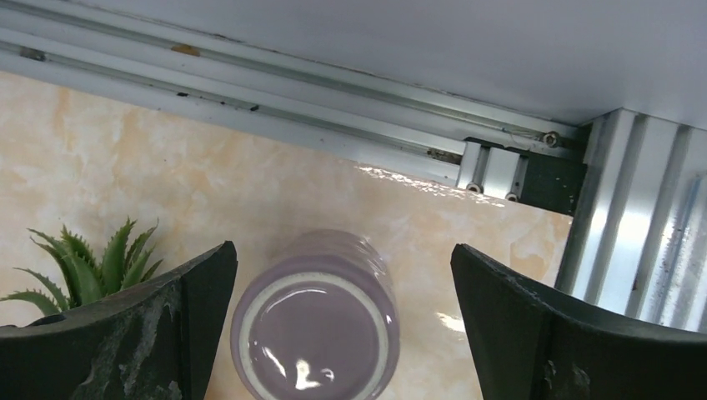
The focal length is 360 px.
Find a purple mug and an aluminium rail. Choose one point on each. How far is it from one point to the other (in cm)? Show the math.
Purple mug: pixel (315, 320), depth ≈ 16.7 cm
Aluminium rail: pixel (333, 125), depth ≈ 26.6 cm
Gap in the image plane ≈ 11.2 cm
Depth gap = 26.6 − 16.7 = 9.9 cm
Distance = √(gap in the image plane² + depth gap²) = √(11.2² + 9.9²) = 14.9 cm
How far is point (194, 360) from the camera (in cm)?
10.8
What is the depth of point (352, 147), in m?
0.261
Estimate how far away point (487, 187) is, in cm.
26.4
